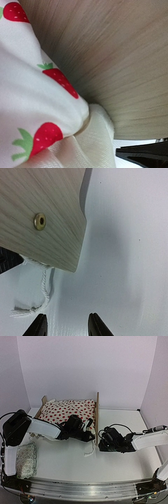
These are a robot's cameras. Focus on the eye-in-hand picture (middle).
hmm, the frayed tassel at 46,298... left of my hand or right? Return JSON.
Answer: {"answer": "left"}
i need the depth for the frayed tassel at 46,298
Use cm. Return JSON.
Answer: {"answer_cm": 16.6}
